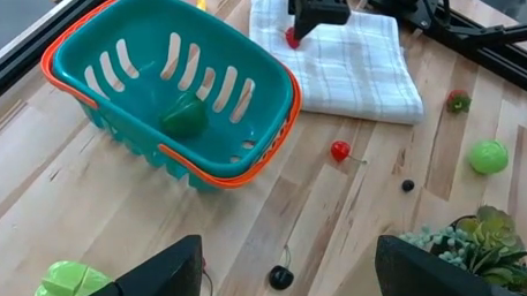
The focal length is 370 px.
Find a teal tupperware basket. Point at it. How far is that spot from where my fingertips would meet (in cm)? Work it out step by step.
Where the fingertips would meet: pixel (297, 255), depth ≈ 11.0 cm
Teal tupperware basket: pixel (149, 50), depth ≈ 44.3 cm
Ahead = object depth - fingertip depth = 44.3 - 11.0 = 33.3 cm
Right of the fingertips ≈ -14.5 cm
Down from the fingertips ≈ -18.6 cm
Total distance = √(ahead² + right² + down²) = √(33.3² + (-14.5)² + (-18.6)²) = 40.8 cm
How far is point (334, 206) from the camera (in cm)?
46.3
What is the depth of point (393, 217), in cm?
47.7
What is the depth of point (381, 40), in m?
0.580
